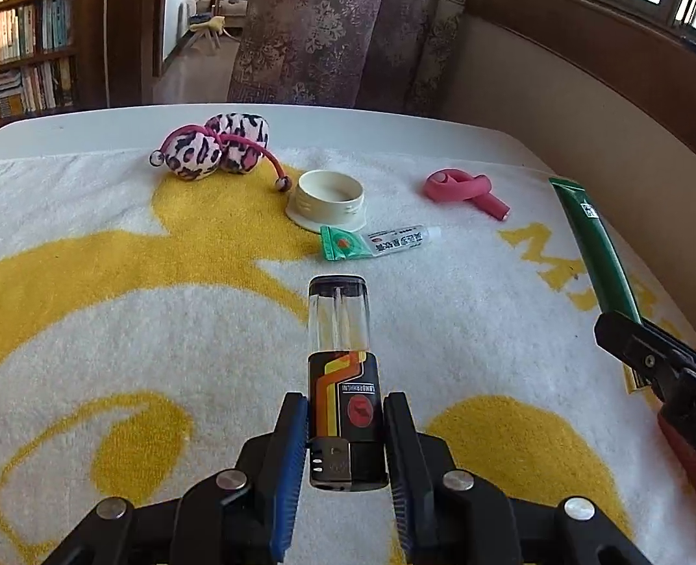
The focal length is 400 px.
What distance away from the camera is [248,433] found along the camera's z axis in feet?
0.550

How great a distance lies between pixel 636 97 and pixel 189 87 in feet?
8.994

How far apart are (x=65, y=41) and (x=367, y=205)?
147.6 centimetres

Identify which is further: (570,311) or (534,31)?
(534,31)

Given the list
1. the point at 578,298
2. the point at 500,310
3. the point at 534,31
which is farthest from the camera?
the point at 534,31

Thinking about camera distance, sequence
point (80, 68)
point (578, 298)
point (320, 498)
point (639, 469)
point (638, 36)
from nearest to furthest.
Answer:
point (320, 498)
point (639, 469)
point (578, 298)
point (638, 36)
point (80, 68)

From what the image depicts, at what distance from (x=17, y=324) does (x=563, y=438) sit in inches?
12.88

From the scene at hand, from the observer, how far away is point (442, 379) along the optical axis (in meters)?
0.210

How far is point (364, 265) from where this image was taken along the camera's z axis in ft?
0.882

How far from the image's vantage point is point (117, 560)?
0.049m

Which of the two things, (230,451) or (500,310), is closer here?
(230,451)

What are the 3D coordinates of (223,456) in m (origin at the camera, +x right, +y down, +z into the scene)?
(-0.055, 0.076, 0.157)

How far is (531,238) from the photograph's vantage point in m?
0.340

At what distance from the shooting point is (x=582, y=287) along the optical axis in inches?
11.92

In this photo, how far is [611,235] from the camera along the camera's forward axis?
0.397 meters

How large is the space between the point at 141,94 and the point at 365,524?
1.786m

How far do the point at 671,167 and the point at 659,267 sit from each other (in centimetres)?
13.0

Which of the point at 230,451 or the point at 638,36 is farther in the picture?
the point at 638,36

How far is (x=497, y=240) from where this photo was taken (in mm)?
323

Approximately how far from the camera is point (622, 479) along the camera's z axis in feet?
0.566

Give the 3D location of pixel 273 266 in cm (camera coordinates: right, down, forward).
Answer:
(-4.7, -1.0, 25.0)

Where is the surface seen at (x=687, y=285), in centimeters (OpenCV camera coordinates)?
(41.0, -0.2, 35.1)

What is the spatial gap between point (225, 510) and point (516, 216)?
370mm
